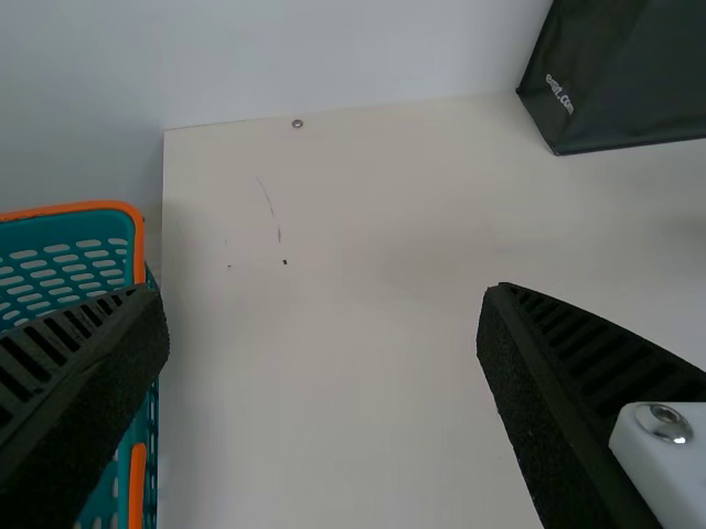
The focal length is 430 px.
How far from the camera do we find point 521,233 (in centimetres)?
48.0

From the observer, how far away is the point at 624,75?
18.08 inches

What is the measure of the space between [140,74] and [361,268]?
32.9 cm

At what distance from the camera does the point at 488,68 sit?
569mm

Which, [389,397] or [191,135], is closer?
[389,397]

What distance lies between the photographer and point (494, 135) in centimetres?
55.8

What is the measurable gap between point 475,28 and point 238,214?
0.361 m

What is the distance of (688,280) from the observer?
455mm

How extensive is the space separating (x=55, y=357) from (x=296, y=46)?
0.482 meters

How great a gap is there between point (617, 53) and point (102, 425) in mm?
531

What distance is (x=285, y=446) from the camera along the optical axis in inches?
14.22

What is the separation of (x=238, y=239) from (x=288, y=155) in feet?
0.428

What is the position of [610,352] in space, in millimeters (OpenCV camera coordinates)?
(51, 19, 84)

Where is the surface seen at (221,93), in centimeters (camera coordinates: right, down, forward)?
(-15.9, -19.9, 51.7)

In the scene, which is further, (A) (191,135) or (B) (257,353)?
(A) (191,135)

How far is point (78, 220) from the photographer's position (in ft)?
1.425

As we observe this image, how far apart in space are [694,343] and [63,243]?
2.148 ft

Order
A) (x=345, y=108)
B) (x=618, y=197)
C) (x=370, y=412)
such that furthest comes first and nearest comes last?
(x=345, y=108)
(x=618, y=197)
(x=370, y=412)

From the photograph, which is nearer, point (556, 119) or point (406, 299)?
point (406, 299)

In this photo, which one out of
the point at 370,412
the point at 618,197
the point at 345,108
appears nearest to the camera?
the point at 370,412

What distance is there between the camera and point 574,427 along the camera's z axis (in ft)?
0.231

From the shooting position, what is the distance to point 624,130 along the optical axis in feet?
1.748

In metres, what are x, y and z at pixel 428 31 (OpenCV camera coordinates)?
(0.089, -0.268, 0.507)
